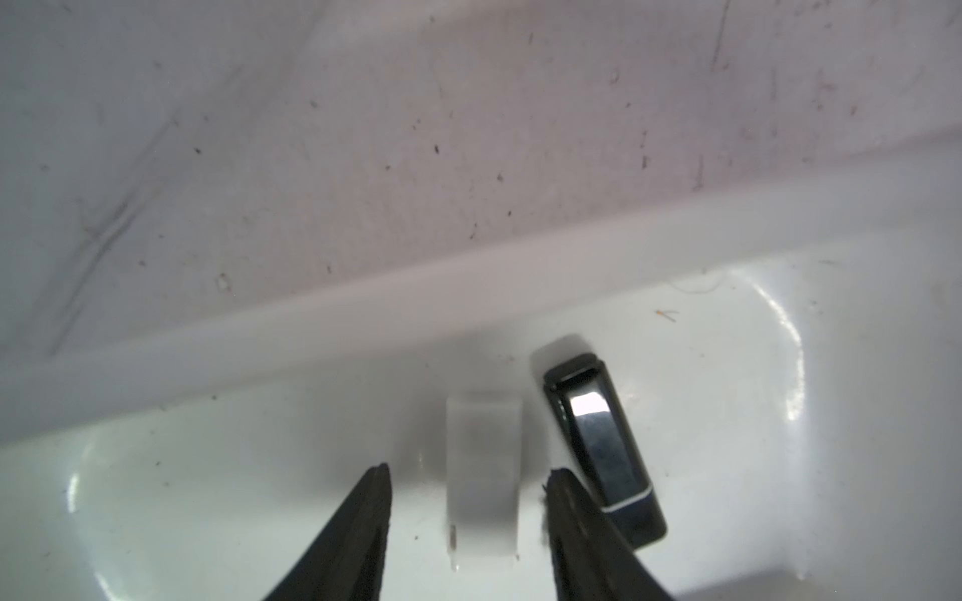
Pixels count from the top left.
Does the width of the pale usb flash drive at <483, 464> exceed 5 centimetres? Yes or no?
No
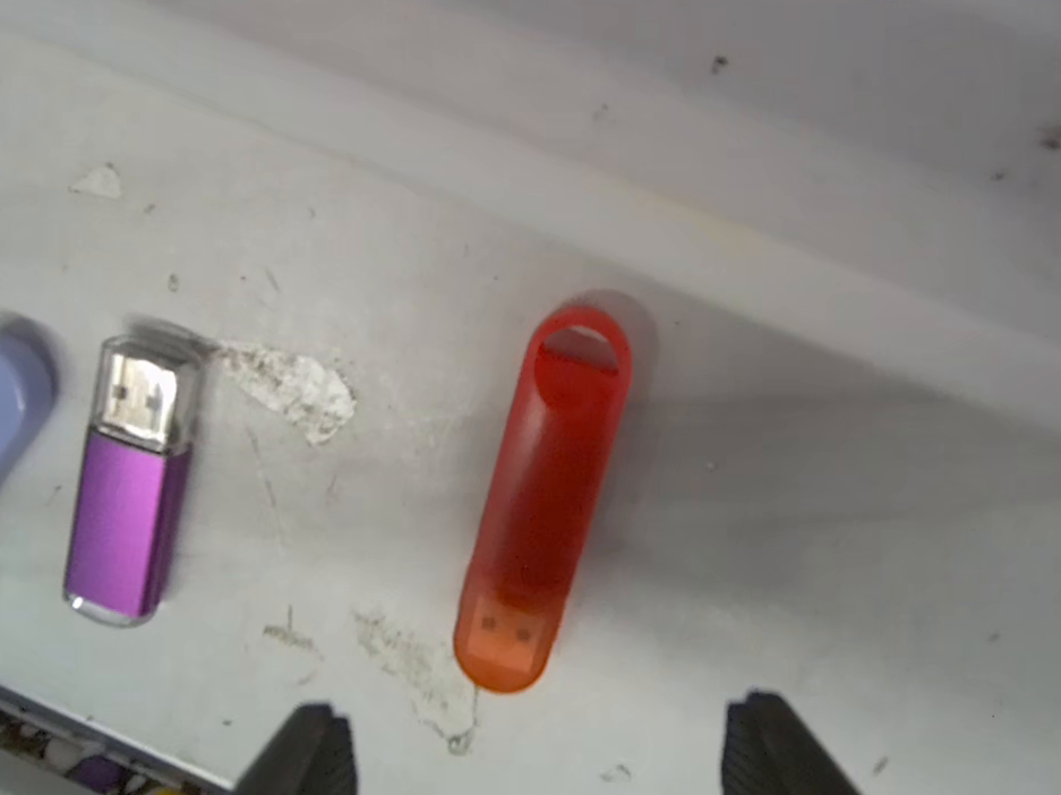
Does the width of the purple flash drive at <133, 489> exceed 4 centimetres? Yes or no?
No
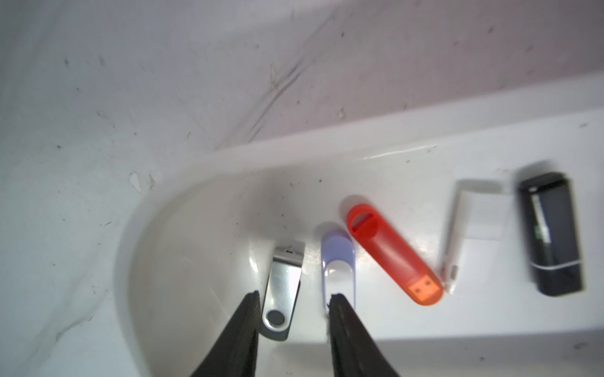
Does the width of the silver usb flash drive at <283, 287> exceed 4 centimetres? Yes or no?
No
